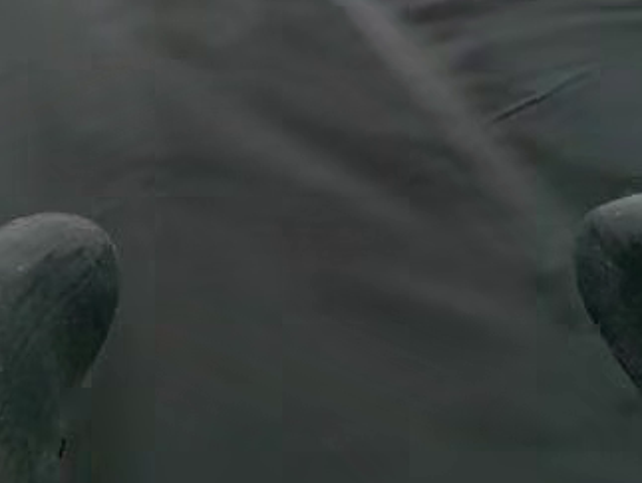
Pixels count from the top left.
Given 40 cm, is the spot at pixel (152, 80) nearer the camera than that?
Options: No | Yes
Yes
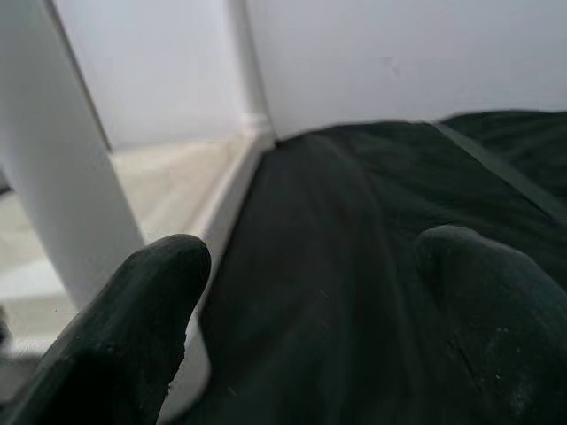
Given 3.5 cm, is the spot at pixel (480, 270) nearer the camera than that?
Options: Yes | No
No
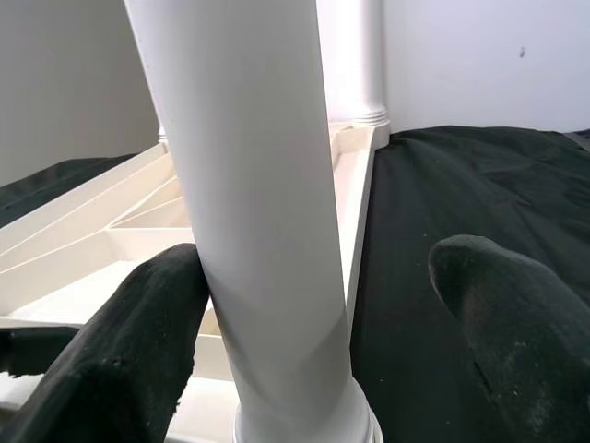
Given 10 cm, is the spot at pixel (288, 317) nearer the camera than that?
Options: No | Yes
Yes
